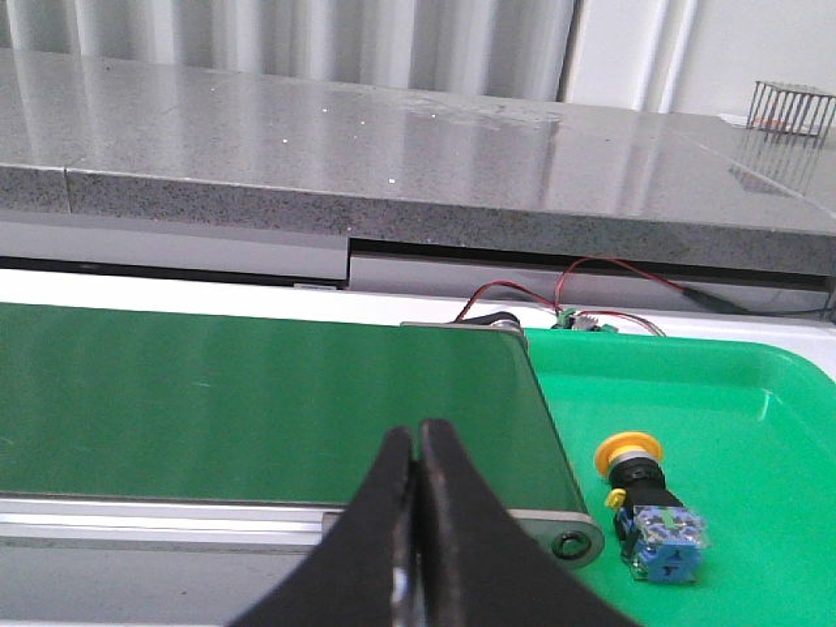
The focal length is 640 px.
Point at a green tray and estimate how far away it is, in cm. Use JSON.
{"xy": [759, 391], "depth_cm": 48.0}
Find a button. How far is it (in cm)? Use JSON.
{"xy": [645, 504], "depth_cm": 32.4}
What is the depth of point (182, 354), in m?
0.339
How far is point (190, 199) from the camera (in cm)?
52.5
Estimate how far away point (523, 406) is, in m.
0.326
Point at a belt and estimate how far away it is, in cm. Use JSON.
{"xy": [261, 391], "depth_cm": 31.7}
